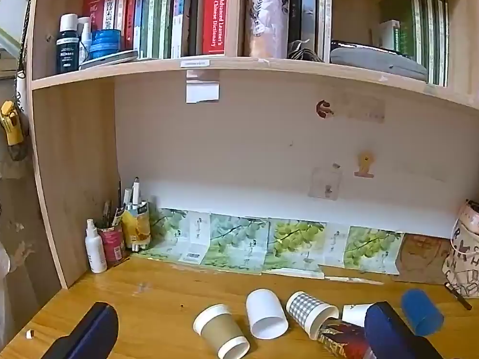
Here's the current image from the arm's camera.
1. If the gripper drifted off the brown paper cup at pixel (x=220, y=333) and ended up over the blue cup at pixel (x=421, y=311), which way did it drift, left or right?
Right
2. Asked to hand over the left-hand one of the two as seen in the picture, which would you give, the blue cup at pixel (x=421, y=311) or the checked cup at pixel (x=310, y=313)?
The checked cup
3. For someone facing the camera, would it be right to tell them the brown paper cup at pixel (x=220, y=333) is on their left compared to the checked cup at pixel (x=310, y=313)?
No
